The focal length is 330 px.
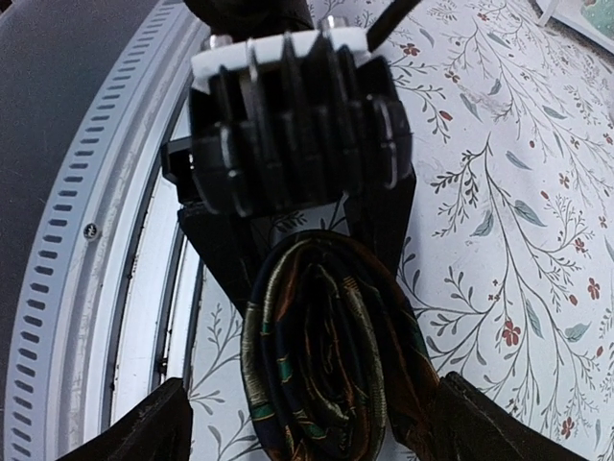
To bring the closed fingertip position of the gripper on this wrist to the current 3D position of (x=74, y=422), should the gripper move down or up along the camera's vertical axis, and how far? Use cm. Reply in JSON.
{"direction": "down", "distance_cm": 5.8}

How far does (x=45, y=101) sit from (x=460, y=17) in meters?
0.44

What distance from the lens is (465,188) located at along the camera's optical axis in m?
0.20

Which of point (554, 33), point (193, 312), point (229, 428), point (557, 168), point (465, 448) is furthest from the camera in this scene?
point (554, 33)

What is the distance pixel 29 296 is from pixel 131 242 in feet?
0.28

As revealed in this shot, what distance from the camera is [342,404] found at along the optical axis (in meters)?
0.10

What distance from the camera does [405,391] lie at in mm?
102

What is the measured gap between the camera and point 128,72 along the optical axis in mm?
227

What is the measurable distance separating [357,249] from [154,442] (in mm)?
91

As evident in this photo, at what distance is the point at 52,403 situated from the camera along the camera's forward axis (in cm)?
13.2

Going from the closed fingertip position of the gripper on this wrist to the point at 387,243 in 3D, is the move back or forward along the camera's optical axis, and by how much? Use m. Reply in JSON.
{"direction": "forward", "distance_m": 0.030}

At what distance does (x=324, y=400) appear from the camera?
0.11 m

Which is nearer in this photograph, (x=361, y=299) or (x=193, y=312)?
(x=361, y=299)

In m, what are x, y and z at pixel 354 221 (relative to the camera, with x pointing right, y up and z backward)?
(0.018, 0.003, -0.126)

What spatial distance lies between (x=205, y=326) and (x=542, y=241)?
227 millimetres

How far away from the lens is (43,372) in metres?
0.14

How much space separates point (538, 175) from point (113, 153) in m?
0.32

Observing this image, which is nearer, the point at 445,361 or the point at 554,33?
the point at 445,361

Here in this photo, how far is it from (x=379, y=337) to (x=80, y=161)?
223 millimetres

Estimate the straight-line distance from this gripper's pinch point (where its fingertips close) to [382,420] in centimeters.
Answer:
2.7

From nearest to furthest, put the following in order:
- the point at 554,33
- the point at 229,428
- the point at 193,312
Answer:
1. the point at 229,428
2. the point at 193,312
3. the point at 554,33

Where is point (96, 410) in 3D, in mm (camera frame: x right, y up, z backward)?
(-118, -101, -136)

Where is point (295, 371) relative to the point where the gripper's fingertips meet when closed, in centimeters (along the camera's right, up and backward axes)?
(-0.6, 0.3, -1.3)

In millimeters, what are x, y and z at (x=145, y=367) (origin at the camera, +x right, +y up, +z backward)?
(-87, -74, -150)

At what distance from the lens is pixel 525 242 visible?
0.627ft

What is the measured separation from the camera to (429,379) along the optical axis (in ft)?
0.32
